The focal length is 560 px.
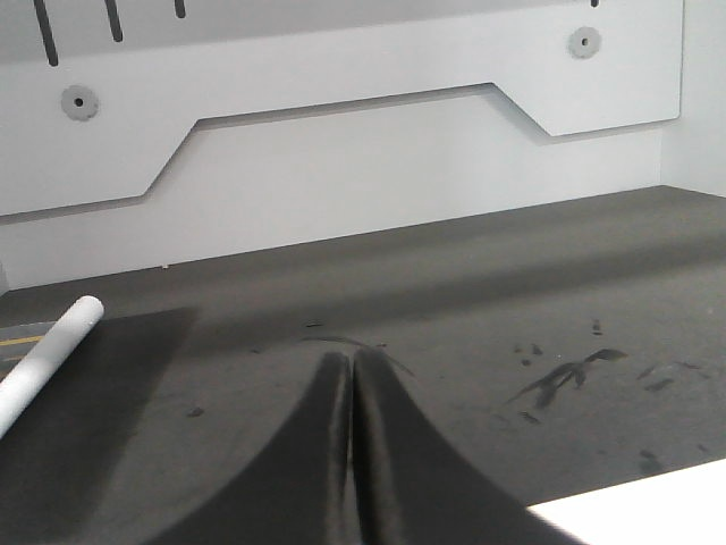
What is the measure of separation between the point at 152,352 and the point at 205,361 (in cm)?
8.2

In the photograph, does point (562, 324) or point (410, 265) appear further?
point (410, 265)

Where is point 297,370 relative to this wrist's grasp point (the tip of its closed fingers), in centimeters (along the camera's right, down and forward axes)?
(-5.2, 9.2, 43.5)

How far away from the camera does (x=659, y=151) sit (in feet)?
3.610

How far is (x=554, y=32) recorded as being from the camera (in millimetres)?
969

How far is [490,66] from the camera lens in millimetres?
965

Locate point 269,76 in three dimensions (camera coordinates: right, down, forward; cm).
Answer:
(-12.9, -27.4, 90.1)

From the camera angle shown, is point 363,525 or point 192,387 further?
point 192,387

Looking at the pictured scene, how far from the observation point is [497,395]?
469mm

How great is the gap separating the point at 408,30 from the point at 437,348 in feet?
1.903

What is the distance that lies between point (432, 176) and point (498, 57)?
22.9 cm

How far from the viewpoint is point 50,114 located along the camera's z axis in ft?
2.823

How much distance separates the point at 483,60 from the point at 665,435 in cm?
72.1

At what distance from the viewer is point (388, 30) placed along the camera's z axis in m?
0.914

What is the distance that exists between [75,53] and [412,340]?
66.2 centimetres

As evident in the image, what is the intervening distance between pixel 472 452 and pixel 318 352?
0.225m

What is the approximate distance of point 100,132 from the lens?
2.893 feet

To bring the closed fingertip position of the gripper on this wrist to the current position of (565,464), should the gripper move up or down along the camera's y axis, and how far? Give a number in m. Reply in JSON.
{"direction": "down", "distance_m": 0.116}

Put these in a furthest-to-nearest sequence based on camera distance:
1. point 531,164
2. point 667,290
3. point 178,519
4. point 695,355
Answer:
1. point 531,164
2. point 667,290
3. point 695,355
4. point 178,519

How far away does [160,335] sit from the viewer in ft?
2.257

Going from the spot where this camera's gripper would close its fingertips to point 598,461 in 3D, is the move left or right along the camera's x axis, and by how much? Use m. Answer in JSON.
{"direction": "right", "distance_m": 0.166}

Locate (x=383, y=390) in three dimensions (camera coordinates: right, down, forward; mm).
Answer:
(6, 25, 98)

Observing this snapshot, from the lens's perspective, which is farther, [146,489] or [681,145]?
[681,145]

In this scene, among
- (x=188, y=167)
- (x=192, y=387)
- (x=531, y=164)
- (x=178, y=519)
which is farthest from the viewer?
(x=531, y=164)

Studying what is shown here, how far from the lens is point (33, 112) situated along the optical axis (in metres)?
0.856

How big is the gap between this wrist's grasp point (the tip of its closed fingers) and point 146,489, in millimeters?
356

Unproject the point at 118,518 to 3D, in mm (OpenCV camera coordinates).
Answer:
(-157, 184, 384)
